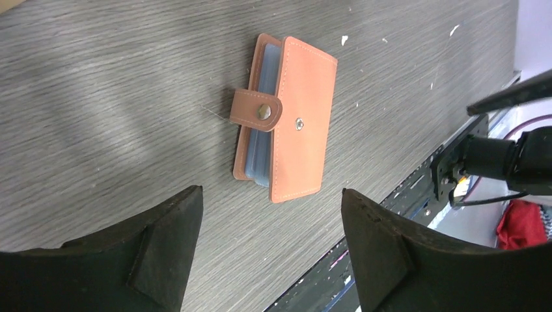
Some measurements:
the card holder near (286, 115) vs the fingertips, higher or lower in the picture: higher
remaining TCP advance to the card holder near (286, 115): 5.3 centimetres
